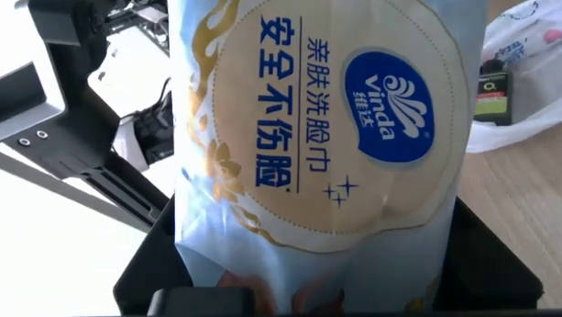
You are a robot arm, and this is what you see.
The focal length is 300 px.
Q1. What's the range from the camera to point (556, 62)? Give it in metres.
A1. It's roughly 0.499m from the lens.

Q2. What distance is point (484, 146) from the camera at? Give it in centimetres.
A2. I'd say 44.0cm.

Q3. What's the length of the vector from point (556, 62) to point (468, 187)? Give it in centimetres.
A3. Looks like 26.0cm.

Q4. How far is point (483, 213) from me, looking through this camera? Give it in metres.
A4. Approximately 0.458m.

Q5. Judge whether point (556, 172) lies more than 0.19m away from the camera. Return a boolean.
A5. true

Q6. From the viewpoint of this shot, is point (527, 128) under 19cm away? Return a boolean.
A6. false

